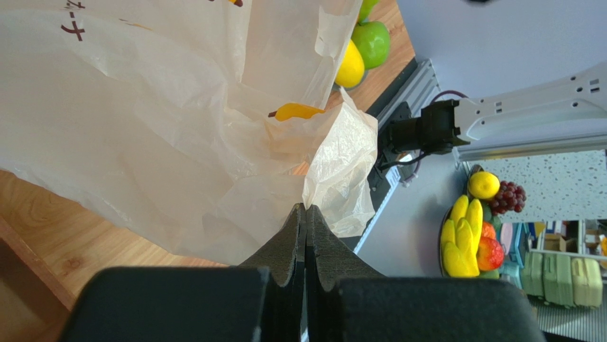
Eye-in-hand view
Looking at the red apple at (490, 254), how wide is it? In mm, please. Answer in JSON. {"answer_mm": 63}
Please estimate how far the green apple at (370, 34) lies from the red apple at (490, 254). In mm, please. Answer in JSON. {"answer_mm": 570}
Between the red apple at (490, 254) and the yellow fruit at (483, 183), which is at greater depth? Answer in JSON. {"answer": "yellow fruit"}
